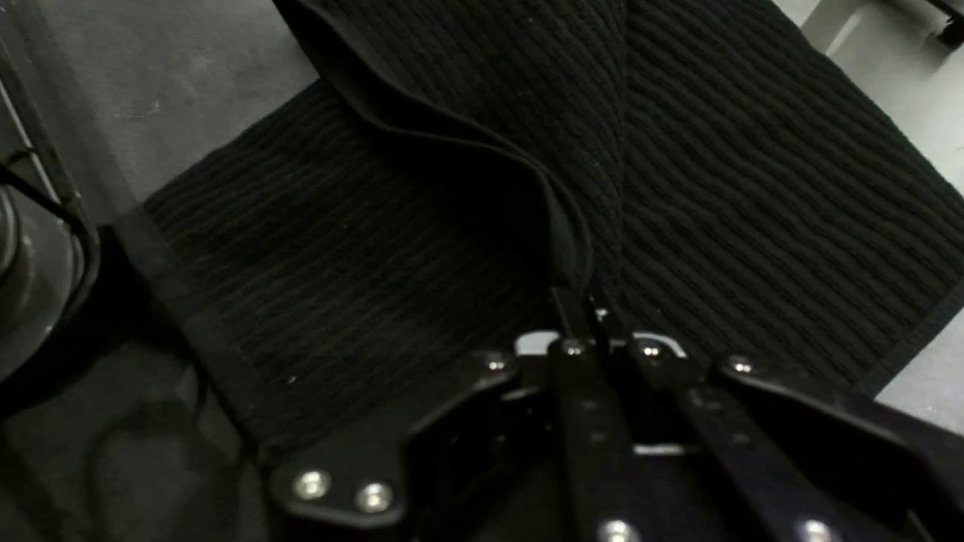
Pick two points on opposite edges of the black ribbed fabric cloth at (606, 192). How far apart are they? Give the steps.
True size ≈ 33.4 cm
Opposite edges: (128, 249), (920, 155)
Size in pixels = sqrt((920 - 128)^2 + (249 - 155)^2) = 798 px
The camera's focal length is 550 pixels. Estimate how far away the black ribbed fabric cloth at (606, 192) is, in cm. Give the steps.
Depth = focal length * true size / size in pixels = 550 * 33.4 / 798 = 23.0 cm
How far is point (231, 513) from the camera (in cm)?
21.2
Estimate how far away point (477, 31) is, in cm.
23.5
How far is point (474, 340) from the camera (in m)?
0.21
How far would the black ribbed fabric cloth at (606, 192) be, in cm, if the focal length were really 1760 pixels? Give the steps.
Depth = focal length * true size / size in pixels = 1760 * 33.4 / 798 = 73.7 cm
